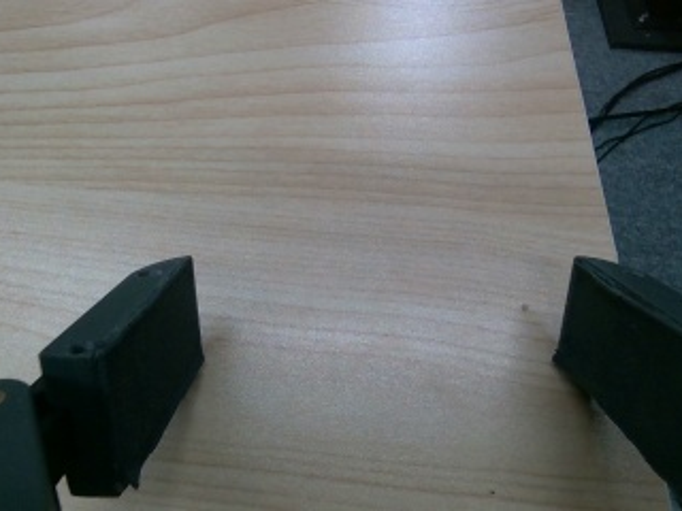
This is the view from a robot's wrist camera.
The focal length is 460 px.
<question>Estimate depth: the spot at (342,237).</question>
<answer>approx. 117 mm</answer>
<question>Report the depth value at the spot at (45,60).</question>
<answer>approx. 149 mm</answer>
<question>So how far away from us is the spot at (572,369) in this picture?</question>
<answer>approx. 94 mm</answer>
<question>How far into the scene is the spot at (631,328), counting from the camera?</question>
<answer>approx. 70 mm</answer>
